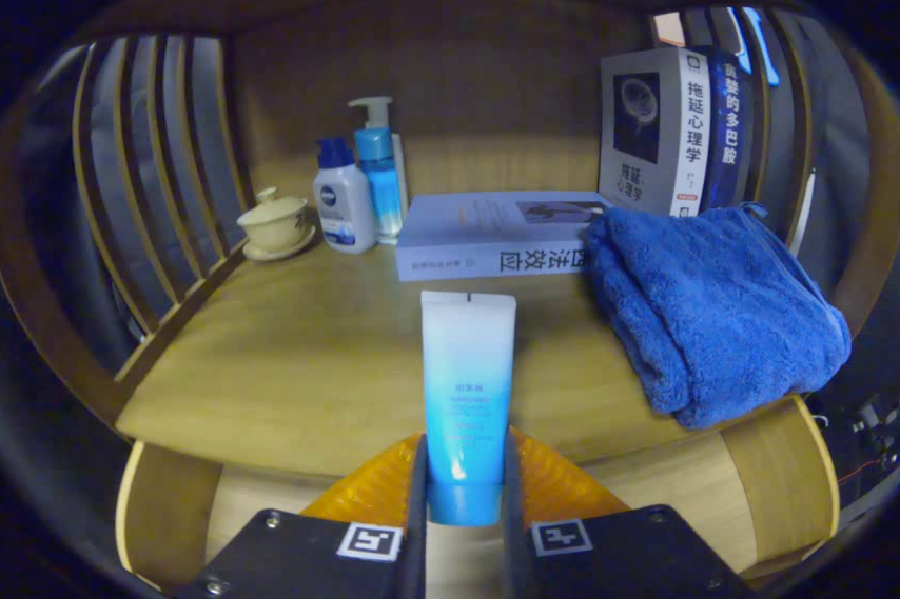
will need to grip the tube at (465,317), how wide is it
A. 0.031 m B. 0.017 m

A. 0.031 m

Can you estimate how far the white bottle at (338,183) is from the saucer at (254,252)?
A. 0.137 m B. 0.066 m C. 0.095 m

A. 0.137 m

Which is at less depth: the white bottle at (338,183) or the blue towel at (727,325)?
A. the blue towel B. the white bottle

A. the blue towel

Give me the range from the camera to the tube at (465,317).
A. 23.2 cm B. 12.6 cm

B. 12.6 cm

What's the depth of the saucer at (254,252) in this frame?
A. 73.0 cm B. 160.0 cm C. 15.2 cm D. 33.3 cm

D. 33.3 cm

